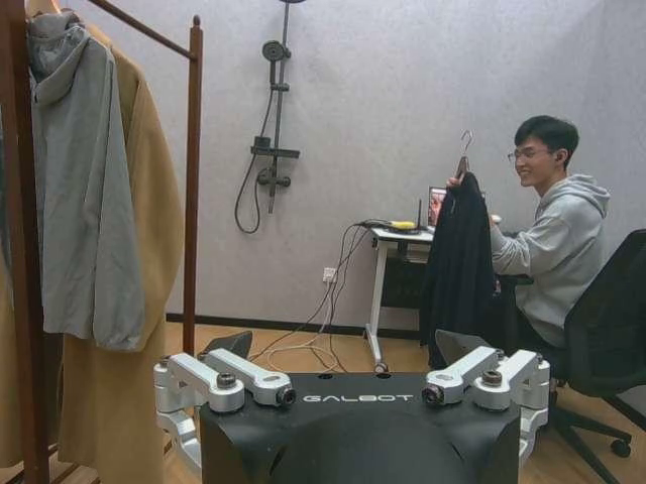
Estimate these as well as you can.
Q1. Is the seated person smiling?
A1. Yes, the seated person is smiling.

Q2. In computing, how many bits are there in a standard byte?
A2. There are eight bits in a standard byte.

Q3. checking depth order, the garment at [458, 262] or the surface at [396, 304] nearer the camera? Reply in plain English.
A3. It's the garment at [458, 262].

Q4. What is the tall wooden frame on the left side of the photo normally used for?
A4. It is normally used for hanging clothes.

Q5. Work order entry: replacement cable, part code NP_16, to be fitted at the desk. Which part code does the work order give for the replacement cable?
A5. The work order gives the part code NP_16.

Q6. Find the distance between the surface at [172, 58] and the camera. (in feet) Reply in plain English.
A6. Around 7 ft.

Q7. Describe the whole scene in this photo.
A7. A smiling person in a light grey hoodie sits on a black office chair near a desk, holding up a dark garment on a hanger. On the left, a grey jacket and a tan garment hang from a wooden rack, and a dark shower fixture is mounted on the pale wall. Two silver-coloured gripper mechanisms and a black body marked GALBOT fill the bottom of the view.

